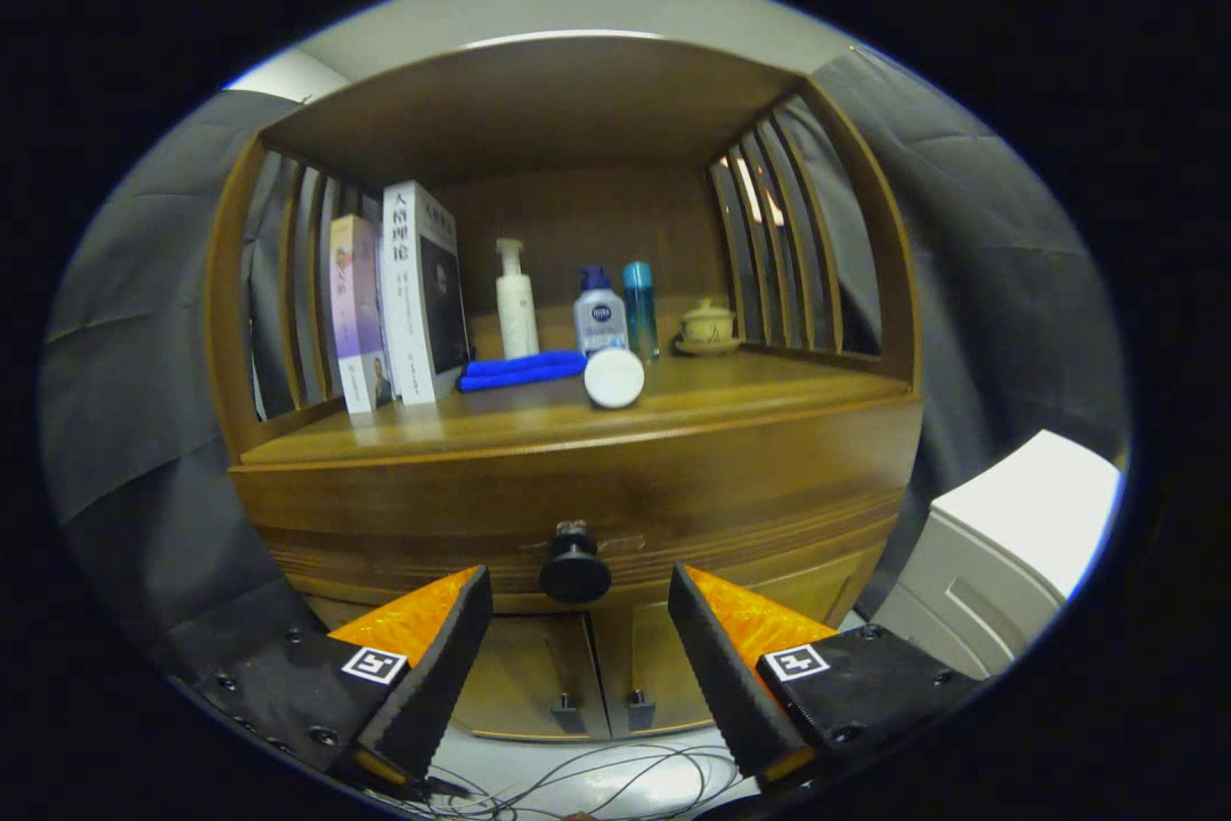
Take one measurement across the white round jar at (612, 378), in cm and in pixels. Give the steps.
Actual span ≈ 3.8 cm
Edges: (583, 378), (644, 378)
Span in the image = 644 - 583 = 61 px
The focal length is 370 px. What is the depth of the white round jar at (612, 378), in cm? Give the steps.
Depth = focal length × actual span / span in the image = 370 × 3.8 / 61 = 23.0 cm
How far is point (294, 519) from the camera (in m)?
0.209
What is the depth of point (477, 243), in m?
0.482
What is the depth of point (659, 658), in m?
0.260
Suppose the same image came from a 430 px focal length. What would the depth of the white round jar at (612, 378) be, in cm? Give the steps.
Depth = focal length × actual span / span in the image = 430 × 3.8 / 61 = 26.8 cm
